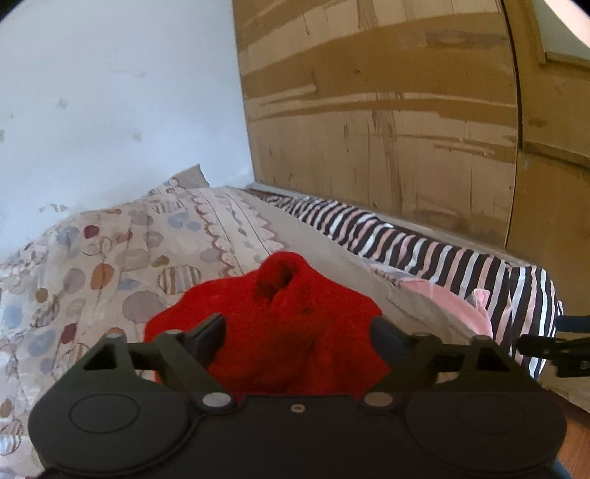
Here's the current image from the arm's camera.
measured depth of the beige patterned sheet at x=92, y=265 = 439 mm
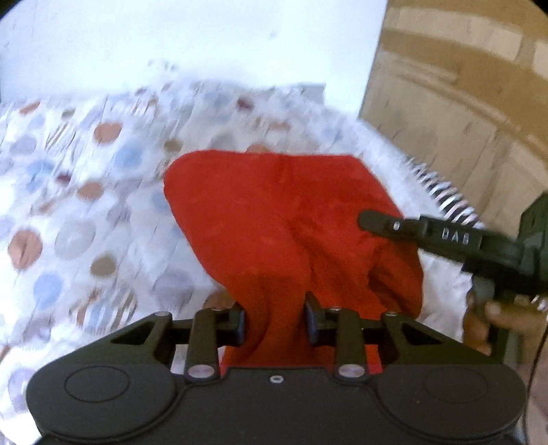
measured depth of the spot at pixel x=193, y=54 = 981 mm
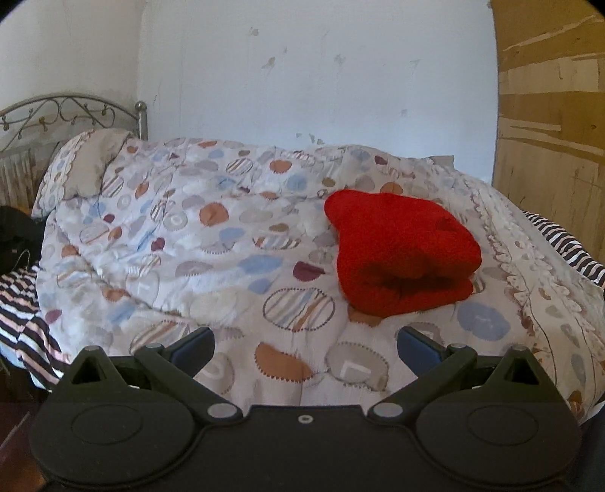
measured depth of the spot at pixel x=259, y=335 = 296 mm
